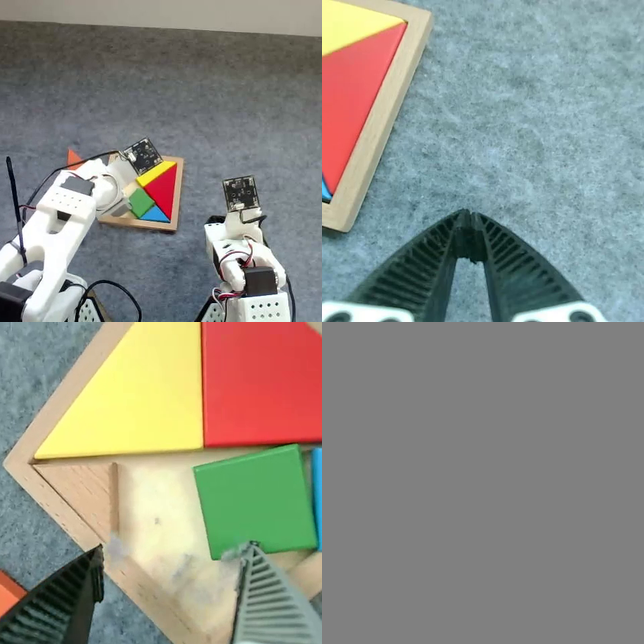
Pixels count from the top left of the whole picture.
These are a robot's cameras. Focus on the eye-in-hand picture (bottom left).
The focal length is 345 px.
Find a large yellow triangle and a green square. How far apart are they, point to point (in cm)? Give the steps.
Large yellow triangle: pixel (138, 398), depth ≈ 12.9 cm
Green square: pixel (257, 502), depth ≈ 12.0 cm
Offset in the image plane ≈ 5.6 cm
Depth offset = 12.9 - 12.0 = 0.9 cm
Total distance = √(offset in the image plane² + depth offset²) = √(5.6² + 0.9²) = 5.7 cm
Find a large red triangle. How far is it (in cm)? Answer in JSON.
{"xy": [276, 384], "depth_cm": 11.5}
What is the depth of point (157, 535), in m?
0.139
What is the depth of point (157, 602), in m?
0.135
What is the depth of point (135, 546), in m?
0.142
